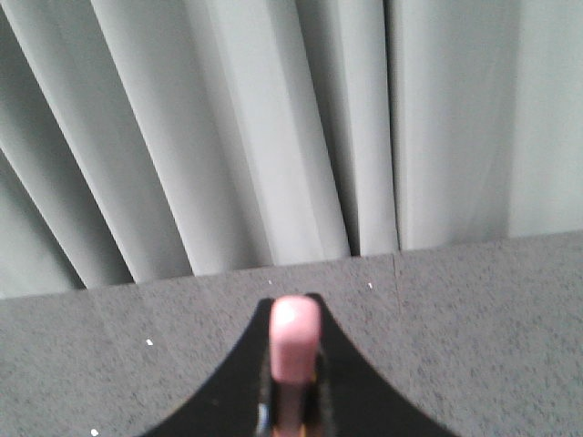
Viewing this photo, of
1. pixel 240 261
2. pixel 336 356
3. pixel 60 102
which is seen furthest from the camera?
pixel 240 261

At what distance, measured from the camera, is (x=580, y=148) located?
434mm

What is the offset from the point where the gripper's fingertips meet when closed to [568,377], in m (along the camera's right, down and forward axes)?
(0.189, 0.084, 0.193)

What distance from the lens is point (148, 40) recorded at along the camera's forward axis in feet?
1.354

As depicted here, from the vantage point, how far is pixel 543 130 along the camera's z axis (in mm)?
443

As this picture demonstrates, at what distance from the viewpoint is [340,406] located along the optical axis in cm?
6.7

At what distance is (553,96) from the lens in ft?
1.391

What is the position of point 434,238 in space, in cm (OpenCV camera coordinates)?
(15.4, 3.2, 47.4)

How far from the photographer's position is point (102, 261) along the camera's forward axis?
1.857ft

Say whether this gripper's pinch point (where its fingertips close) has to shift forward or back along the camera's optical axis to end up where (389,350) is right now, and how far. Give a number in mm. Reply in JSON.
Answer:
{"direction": "forward", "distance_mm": 250}

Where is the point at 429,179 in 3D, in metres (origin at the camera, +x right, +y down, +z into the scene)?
(0.139, -0.028, 0.443)

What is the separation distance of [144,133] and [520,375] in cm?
38.3

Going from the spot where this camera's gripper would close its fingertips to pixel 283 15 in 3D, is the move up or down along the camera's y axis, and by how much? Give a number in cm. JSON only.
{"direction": "up", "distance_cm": 19.5}

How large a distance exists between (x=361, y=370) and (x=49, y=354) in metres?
0.481

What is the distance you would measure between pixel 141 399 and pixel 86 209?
0.256 meters

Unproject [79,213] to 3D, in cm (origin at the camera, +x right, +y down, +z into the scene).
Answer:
(-24.8, 0.7, 53.7)

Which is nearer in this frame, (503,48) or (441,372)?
(441,372)

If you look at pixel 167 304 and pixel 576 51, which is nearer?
pixel 576 51

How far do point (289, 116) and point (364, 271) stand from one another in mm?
177

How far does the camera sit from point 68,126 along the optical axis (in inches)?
18.22

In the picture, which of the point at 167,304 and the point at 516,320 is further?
the point at 167,304

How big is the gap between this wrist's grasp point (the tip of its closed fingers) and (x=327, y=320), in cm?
2.4

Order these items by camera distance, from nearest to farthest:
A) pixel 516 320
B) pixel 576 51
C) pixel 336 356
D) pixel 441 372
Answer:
pixel 336 356
pixel 441 372
pixel 516 320
pixel 576 51

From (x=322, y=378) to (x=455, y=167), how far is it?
0.409 meters

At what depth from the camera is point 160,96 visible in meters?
0.435

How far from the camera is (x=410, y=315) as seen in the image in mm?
397

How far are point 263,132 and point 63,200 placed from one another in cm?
25.7
